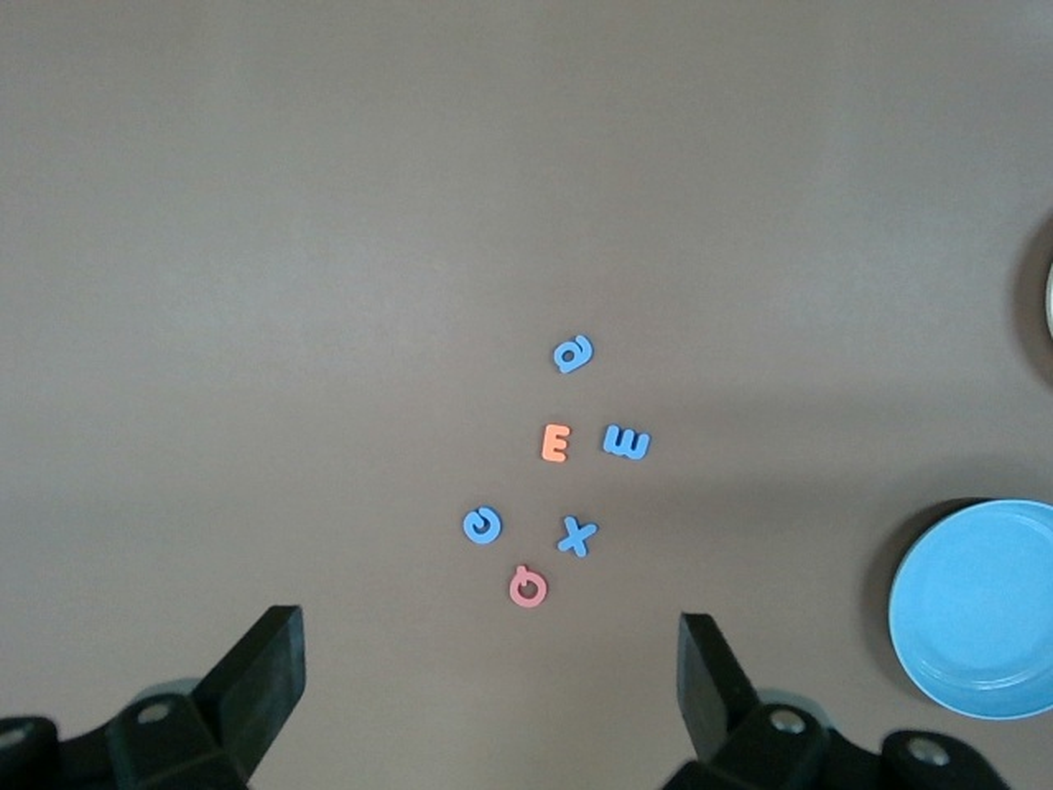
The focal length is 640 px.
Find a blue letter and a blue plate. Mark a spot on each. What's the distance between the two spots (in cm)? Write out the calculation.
Blue letter: at (622, 443), depth: about 56.0 cm
Blue plate: at (971, 608), depth: about 56.9 cm
Gap across the image: about 35.0 cm
Depth gap = 56.9 - 56.0 = 0.9 cm
Distance = sqrt(gap across the image^2 + depth gap^2) = sqrt(35.0^2 + 0.9^2) = 35.0 cm
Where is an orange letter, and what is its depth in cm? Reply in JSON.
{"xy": [553, 445], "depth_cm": 56.0}
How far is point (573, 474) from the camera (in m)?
0.568
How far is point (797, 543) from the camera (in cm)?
57.1
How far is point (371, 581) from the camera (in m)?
0.579
